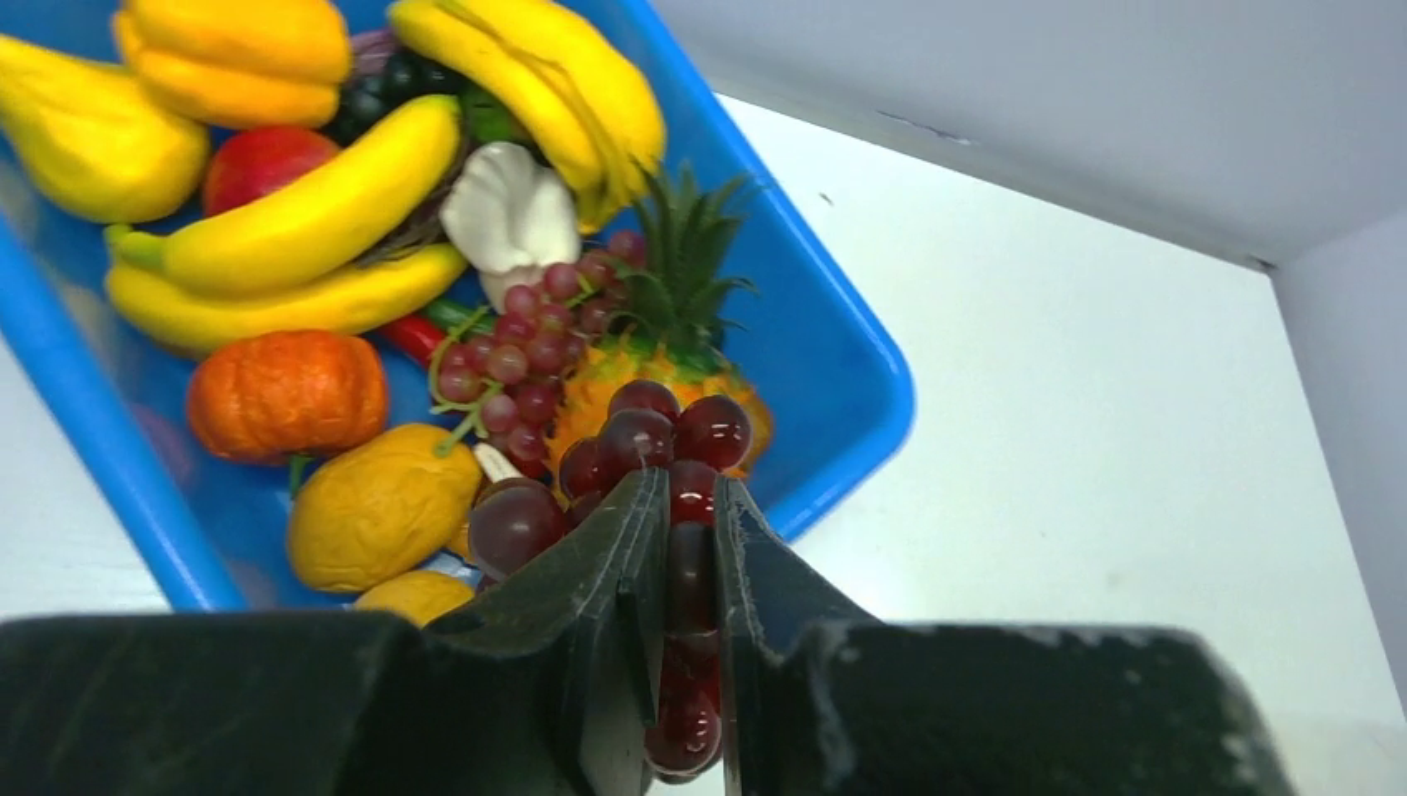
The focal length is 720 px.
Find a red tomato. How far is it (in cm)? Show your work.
Position in the image: (266, 156)
Edges: (203, 184), (321, 135)
Size in pixels = sqrt((321 - 203)**2 + (184 - 135)**2) = 128 px
Real size ~ 5.5 cm
Depth = focal length * real size / size in pixels = 720 * 5.5 / 128 = 30.9 cm
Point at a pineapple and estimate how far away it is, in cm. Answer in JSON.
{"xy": [661, 352], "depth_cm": 32.4}
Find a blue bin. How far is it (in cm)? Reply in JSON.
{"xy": [168, 501], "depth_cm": 22.7}
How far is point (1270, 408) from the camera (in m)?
0.71
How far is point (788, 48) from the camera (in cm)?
57.6
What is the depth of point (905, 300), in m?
0.56
